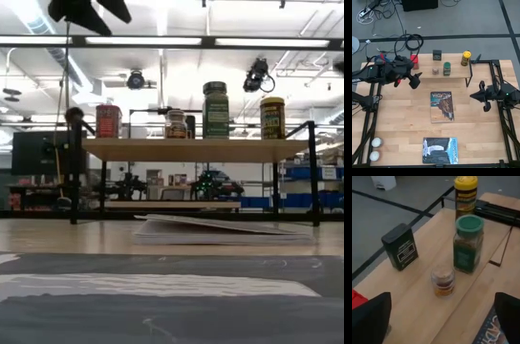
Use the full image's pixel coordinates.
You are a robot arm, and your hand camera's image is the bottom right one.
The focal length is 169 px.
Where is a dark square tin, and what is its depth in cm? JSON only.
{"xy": [399, 246], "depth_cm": 32.1}
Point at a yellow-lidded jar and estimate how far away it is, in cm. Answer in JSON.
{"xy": [465, 191], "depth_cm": 36.2}
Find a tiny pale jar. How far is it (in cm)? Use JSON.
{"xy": [442, 280], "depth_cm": 27.6}
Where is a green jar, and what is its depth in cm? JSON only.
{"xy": [469, 244], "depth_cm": 27.4}
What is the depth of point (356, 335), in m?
0.07
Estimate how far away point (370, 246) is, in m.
1.88
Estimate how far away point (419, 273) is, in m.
0.35
